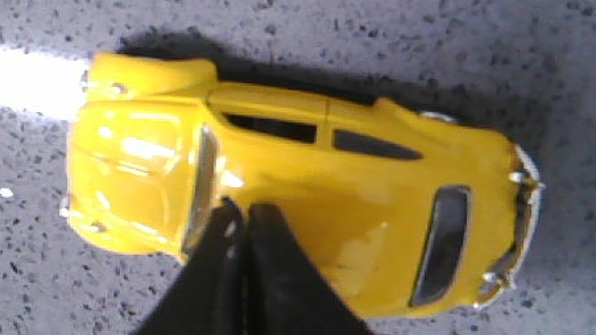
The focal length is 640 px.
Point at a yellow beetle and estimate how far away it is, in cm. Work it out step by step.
Position in the image: (410, 207)
Endpoints: (71, 129), (527, 246)
Span in the image = √((527 - 71)² + (246 - 129)²) = 471 px
Real span ≈ 10.2 cm
Depth = focal length × real span / span in the image = 640 × 10.2 / 471 = 13.9 cm
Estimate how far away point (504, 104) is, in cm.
15.6
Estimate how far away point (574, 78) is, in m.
0.153
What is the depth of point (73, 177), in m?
0.144
